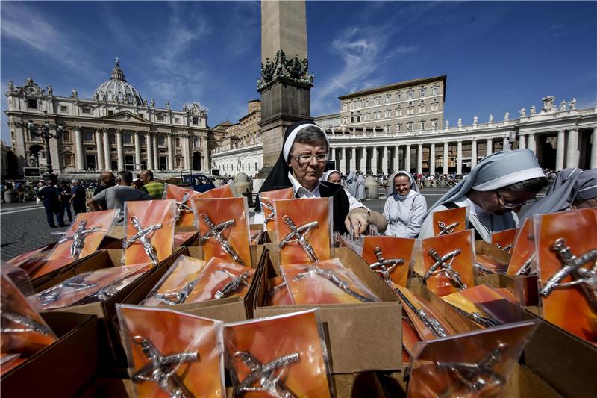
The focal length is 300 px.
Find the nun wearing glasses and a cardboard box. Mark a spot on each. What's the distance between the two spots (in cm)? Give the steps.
Nun wearing glasses: pixel (494, 193), depth ~ 87.2 cm
Cardboard box: pixel (350, 321), depth ~ 40.6 cm
Difference across the image ~ 53.1 cm
Depth difference = 87.2 - 40.6 = 46.6 cm
Straight-line distance = sqrt(difference across the image**2 + depth difference**2) = sqrt(53.1**2 + 46.6**2) = 70.6 cm
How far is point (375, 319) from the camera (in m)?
0.402
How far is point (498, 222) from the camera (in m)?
1.029
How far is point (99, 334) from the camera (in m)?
0.429
